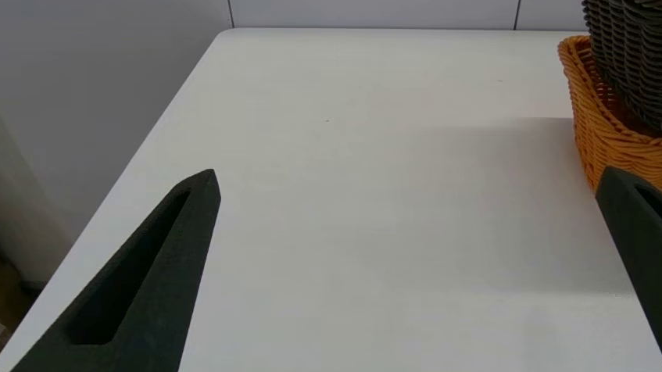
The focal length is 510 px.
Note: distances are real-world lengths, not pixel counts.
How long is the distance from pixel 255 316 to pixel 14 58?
2.336 ft

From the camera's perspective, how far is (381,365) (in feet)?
1.009

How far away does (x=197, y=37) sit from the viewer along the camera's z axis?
770 millimetres

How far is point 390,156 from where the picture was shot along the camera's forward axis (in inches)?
18.90

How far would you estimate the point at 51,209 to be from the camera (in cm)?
112.6

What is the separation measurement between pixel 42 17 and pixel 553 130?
0.725m

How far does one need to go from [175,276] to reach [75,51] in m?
0.828

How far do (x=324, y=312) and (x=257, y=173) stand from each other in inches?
6.72

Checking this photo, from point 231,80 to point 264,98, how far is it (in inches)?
2.42

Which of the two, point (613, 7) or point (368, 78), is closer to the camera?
point (613, 7)

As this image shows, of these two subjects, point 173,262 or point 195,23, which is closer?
point 173,262

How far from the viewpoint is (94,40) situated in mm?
791

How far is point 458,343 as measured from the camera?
0.316 m

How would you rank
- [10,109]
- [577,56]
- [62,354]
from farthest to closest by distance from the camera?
[10,109] → [577,56] → [62,354]

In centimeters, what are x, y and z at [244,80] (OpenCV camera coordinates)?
(-10.0, -12.4, 60.9)

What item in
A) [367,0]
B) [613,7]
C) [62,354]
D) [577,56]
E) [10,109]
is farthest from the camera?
[10,109]

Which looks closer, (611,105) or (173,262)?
(173,262)

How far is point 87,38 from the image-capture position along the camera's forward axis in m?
0.790

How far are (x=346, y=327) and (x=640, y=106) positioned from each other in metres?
0.270

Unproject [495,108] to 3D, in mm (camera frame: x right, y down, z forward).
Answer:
(183, -86, 545)

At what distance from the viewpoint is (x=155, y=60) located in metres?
0.803

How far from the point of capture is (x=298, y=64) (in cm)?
64.0

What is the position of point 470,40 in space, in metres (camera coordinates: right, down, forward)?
(0.194, -0.201, 0.686)
